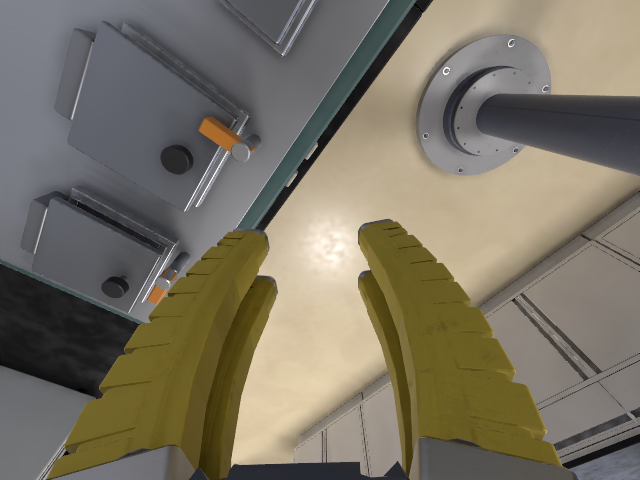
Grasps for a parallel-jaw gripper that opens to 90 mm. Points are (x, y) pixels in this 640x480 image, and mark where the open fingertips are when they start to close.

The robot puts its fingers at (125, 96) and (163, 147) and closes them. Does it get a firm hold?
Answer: No

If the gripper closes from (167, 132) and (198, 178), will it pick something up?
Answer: Yes

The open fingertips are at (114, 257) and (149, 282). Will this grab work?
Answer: No

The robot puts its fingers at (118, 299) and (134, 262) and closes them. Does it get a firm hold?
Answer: Yes

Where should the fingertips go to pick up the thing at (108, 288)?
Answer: [[104, 268], [139, 291]]

